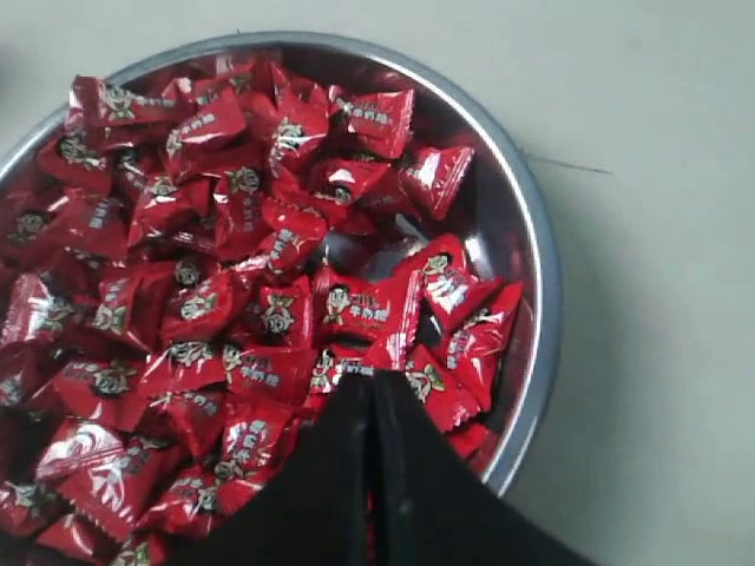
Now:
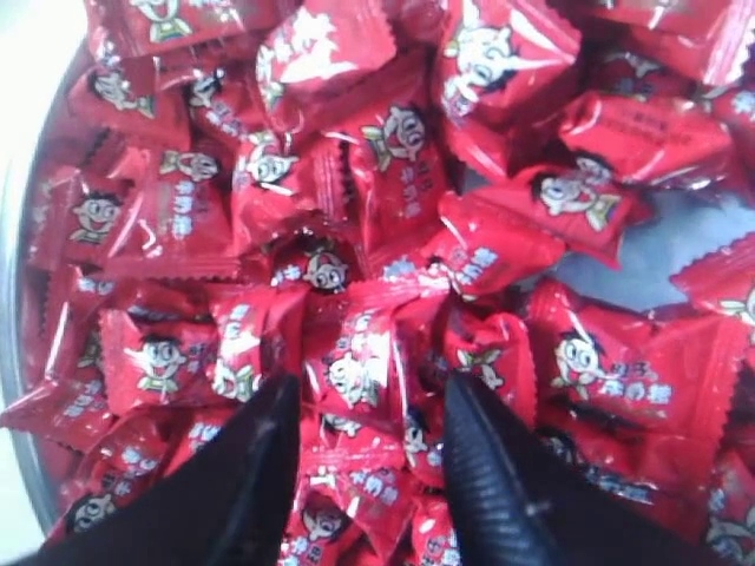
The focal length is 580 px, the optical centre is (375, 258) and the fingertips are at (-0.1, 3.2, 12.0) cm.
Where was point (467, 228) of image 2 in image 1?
[278, 219]
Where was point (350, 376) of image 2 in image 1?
[196, 308]
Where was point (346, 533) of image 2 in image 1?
[170, 452]
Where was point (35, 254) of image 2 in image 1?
out of view
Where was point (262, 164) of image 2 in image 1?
[160, 188]
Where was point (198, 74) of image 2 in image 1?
[130, 144]
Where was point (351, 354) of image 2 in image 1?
[198, 295]
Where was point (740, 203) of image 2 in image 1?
[421, 235]
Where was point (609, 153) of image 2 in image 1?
[348, 183]
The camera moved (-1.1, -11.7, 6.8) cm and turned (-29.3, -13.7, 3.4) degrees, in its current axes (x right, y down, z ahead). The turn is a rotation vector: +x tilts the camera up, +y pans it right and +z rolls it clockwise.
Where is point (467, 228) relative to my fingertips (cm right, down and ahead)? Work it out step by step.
Same point in image 1: (278, 219)
Lens distortion: small
Without the rotation = (278, 219) rotated by (29.3, 13.7, -3.4) degrees = (403, -116)
Parallax in y = -116 - 228 = -344 px
Pixels from centre = -116 - 258 = -374 px
Depth = (focal length * move down - pixels from centre * move ahead) / parallax = (580 * (-11.7) - (-374) * 6.8) / (-344) = (-6786 - (-2543.2)) / (-344) = -4242.8 / (-344) = 12.3 cm
Right of the camera = (x - centre x) * depth / focal length = (467 - 375) * 12.3 / 580 = 2.0 cm
Down from the camera = (y - centre y) * depth / focal length = (228 - 258) * 12.3 / 580 = -0.6 cm
From the fingertips = (right, down, depth) - fingertips = (2.0, -0.6, 12.3) - (-0.1, 3.2, 12.0) = (2.1, -3.8, 0.3) cm
If I closed now, would that point be between the fingertips? no
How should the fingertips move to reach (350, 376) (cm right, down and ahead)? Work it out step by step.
Same point in image 1: (196, 308)
Lens distortion: small
Without the rotation = (196, 308) rotated by (29.3, 13.7, -3.4) degrees = (328, 6)
Parallax in y = 6 - 376 = -370 px
Pixels from centre = 6 - 258 = -252 px
Depth = (focal length * move down - pixels from centre * move ahead) / parallax = (580 * (-11.7) - (-252) * 6.8) / (-370) = (-6786 - (-1713.6)) / (-370) = -5072.4 / (-370) = 13.7 cm
Right of the camera = (x - centre x) * depth / focal length = (350 - 375) * 13.7 / 580 = -0.6 cm
Down from the camera = (y - centre y) * depth / focal length = (376 - 258) * 13.7 / 580 = 2.8 cm
From the fingertips = (right, down, depth) - fingertips = (-0.6, 2.8, 13.7) - (-0.1, 3.2, 12.0) = (-0.5, -0.4, 1.7) cm
If I closed now, would that point be between the fingertips? no
